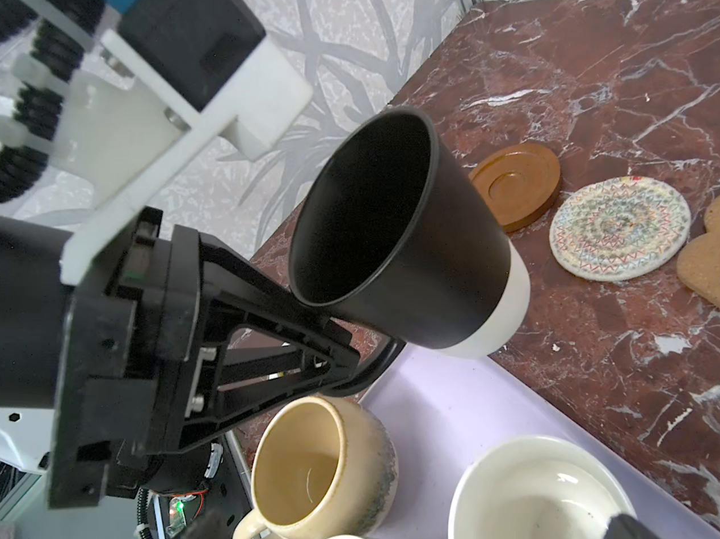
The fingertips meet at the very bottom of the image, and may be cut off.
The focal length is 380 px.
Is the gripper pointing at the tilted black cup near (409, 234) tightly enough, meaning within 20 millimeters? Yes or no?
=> no
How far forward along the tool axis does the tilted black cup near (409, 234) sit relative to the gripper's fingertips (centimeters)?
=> 6.8 centimeters
